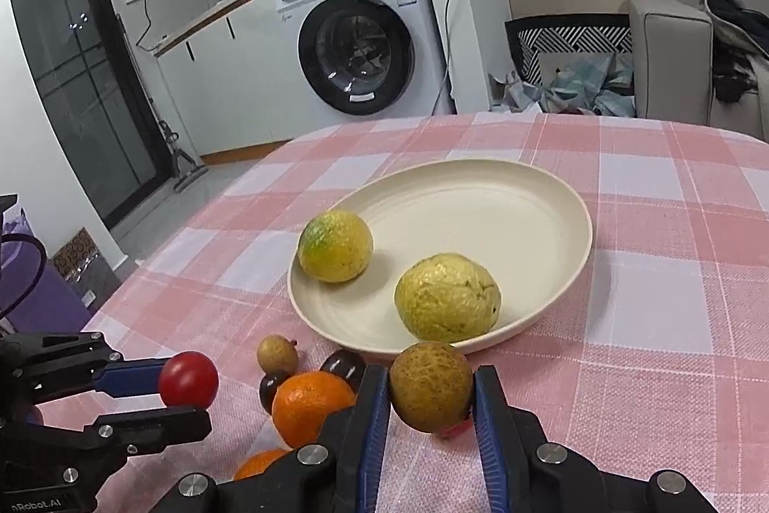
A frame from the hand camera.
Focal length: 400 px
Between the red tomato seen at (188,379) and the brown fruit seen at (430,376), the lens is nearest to the brown fruit.
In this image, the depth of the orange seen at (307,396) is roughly 161 mm.
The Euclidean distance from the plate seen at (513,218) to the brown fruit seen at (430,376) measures 190 mm.
